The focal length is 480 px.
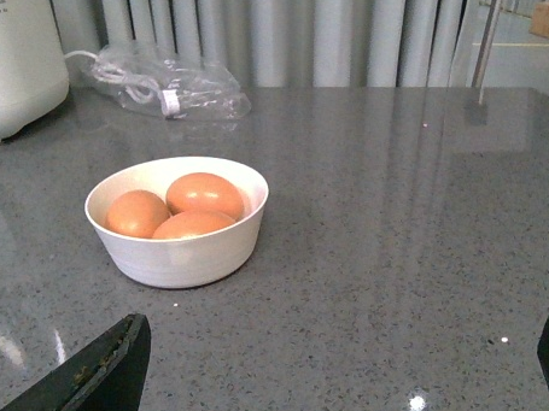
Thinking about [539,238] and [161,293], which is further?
[539,238]

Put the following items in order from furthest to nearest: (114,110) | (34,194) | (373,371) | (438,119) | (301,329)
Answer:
(114,110), (438,119), (34,194), (301,329), (373,371)

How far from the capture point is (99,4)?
2.379 ft

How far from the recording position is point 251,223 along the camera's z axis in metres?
0.307

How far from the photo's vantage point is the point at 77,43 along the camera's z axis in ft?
2.362

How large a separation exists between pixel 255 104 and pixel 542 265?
44.6 centimetres

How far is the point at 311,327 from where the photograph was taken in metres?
0.280

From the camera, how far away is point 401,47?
73.4cm

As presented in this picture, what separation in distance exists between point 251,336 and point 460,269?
15.5 centimetres

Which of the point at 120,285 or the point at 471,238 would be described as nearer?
the point at 120,285

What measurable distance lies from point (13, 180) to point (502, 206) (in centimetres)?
44.8

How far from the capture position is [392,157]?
1.653 feet

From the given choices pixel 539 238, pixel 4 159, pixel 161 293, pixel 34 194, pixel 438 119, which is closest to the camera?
pixel 161 293

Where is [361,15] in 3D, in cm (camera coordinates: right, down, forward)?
(13.1, -28.6, 72.3)

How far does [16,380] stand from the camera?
0.251m

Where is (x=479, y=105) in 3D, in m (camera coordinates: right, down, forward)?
(0.281, -0.137, 0.648)

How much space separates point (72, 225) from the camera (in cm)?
38.8

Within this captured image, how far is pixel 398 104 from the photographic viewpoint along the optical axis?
662mm

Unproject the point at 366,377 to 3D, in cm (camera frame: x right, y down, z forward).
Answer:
(4.8, 9.0, 24.6)

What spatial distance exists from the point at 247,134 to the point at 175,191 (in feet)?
0.761

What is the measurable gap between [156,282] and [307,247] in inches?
4.42

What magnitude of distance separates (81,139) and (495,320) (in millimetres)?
474

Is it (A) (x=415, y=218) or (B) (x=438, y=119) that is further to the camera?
(B) (x=438, y=119)
